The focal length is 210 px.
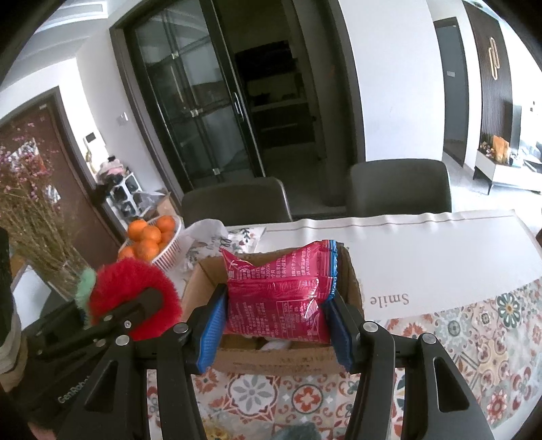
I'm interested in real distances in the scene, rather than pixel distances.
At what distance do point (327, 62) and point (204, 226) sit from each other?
131.0 cm

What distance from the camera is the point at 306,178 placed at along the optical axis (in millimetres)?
2144

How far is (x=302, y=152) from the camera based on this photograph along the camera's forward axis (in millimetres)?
2756

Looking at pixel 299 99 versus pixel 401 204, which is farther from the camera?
pixel 299 99

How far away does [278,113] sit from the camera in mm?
2735

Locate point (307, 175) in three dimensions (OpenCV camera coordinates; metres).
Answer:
(0.357, -0.618, 2.178)

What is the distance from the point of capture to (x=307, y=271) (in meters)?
0.10

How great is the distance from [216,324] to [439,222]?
0.60 metres

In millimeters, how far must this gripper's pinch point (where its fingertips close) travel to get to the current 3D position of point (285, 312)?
38

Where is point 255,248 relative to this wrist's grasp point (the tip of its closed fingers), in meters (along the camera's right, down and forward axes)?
(-0.049, 0.004, 0.409)

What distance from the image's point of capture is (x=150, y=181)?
5.206 ft

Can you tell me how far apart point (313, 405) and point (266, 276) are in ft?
0.95

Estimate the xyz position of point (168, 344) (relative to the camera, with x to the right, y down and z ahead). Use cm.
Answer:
(-4.0, 4.2, 6.4)

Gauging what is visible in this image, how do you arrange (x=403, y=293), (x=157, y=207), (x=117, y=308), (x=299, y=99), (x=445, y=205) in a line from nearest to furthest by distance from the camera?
(x=117, y=308)
(x=403, y=293)
(x=445, y=205)
(x=157, y=207)
(x=299, y=99)

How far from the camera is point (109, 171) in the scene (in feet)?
4.40

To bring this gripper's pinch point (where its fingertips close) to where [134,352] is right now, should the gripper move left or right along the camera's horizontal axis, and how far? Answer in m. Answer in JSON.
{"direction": "left", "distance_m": 0.057}

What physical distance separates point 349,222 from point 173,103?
59.59 inches

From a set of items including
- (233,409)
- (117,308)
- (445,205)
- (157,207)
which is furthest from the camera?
(157,207)

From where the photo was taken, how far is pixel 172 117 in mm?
1296

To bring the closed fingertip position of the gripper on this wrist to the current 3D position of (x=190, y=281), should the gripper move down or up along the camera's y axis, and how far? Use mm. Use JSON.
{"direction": "down", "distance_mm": 38}

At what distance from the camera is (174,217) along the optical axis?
2.092 feet

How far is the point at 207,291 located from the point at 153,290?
0.742 feet

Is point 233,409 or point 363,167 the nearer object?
point 233,409

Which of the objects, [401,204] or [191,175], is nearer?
[401,204]

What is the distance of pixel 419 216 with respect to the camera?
1.559ft

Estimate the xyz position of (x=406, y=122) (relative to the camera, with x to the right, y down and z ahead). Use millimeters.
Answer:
(813, -681, 963)

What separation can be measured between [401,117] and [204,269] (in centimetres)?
132.7
